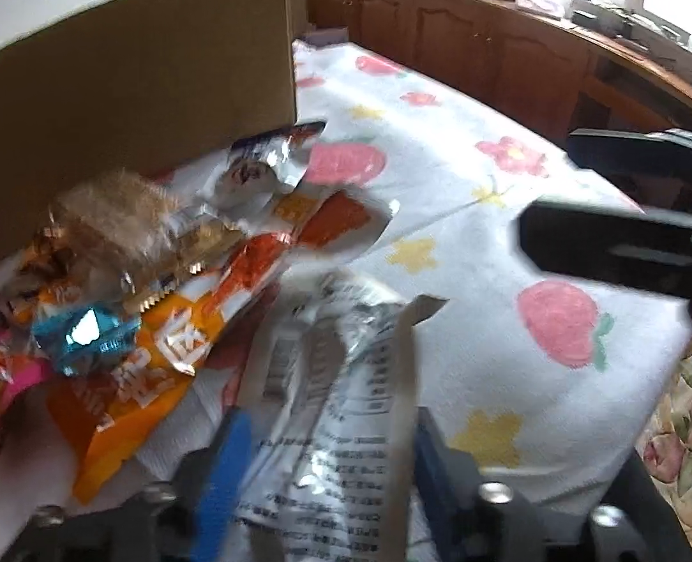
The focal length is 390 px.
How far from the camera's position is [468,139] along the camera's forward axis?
25.4 cm

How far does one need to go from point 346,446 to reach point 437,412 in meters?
0.041

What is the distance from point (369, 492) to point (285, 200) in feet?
0.423

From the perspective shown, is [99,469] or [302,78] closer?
[99,469]

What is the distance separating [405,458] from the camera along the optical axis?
0.095 metres

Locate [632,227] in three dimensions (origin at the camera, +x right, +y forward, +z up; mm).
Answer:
(59, 64, 13)

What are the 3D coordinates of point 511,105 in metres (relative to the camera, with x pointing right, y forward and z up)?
(0.589, 1.216, 0.637)

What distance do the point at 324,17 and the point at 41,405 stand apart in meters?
2.174

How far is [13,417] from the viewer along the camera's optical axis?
0.124 meters

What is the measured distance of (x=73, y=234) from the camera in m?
0.153

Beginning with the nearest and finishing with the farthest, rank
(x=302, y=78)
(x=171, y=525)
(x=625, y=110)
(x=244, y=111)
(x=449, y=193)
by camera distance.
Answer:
(x=171, y=525), (x=449, y=193), (x=244, y=111), (x=302, y=78), (x=625, y=110)

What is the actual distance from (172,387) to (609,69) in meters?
1.280

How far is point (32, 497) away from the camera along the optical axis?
10.3cm

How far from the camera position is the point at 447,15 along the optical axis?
47.34 inches

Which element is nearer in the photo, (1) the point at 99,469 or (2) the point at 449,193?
(1) the point at 99,469

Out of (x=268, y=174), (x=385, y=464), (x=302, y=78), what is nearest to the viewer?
(x=385, y=464)

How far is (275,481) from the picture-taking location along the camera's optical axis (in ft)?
0.315

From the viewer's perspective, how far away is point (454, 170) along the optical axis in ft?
0.742

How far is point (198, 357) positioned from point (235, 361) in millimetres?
16

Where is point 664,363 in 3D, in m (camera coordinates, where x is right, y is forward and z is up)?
(0.146, 0.132, -0.033)

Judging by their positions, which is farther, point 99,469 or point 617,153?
point 617,153

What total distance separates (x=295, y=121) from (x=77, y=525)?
0.953ft

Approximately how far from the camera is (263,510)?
90 mm
